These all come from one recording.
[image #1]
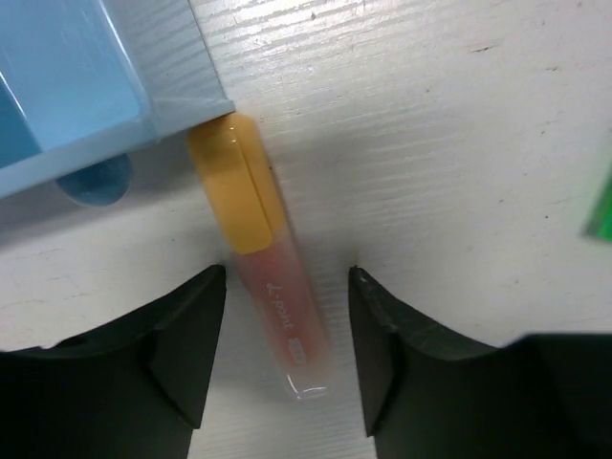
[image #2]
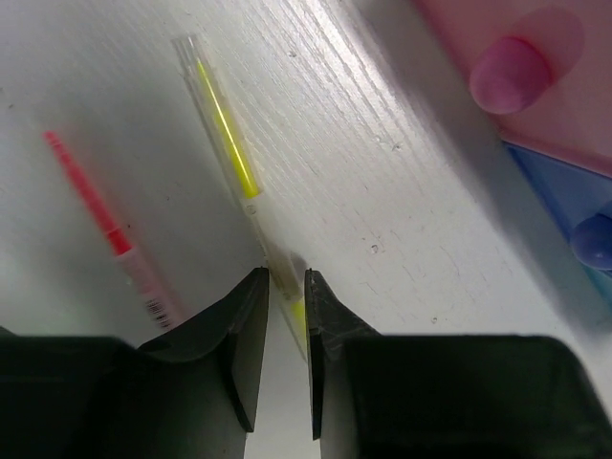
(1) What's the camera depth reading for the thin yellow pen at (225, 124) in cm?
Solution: 12.6 cm
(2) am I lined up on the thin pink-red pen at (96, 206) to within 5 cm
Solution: No
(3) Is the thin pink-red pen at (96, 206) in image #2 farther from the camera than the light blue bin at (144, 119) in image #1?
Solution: Yes
